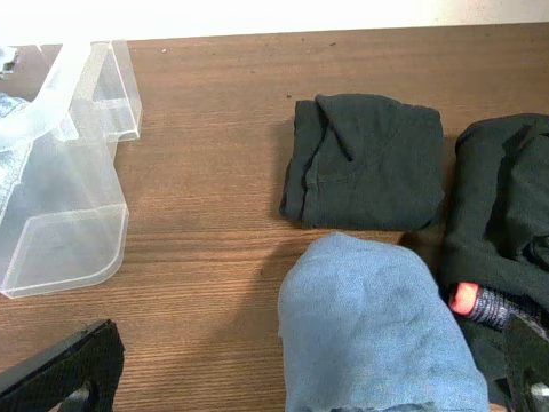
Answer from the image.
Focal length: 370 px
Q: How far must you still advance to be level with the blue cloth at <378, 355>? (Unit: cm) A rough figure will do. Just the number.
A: 4
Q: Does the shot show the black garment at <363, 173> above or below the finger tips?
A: above
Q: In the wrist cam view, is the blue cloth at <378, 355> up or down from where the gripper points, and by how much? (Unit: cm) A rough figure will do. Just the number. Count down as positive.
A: +5
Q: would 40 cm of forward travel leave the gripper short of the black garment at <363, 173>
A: no
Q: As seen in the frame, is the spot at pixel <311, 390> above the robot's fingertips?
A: no
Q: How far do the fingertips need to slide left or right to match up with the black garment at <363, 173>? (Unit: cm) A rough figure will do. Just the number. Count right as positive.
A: +5
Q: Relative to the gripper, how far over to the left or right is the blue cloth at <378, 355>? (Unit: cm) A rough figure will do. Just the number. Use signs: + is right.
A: +3
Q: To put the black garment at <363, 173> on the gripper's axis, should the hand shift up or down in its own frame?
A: down
